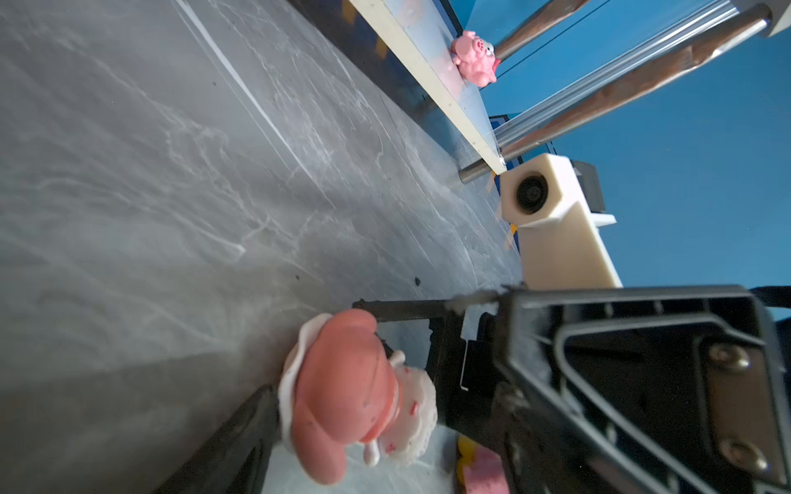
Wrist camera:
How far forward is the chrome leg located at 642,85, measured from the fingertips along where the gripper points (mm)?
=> It's 307 millimetres.
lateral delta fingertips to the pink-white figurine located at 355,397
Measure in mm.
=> Should be 9 millimetres left.
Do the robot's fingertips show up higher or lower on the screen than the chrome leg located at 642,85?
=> The robot's fingertips are lower in the image.
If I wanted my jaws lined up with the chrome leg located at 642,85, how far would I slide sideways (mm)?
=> That's 311 millimetres right.
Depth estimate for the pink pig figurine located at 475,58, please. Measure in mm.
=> Maybe 338 millimetres.
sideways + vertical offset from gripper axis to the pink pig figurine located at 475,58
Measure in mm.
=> It's 115 millimetres right and 124 millimetres up in the gripper's frame.
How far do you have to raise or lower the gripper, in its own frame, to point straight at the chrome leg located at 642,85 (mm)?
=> The TCP, moving up or down in the gripper's own frame to center on the chrome leg located at 642,85, needs to go 95 millimetres up.
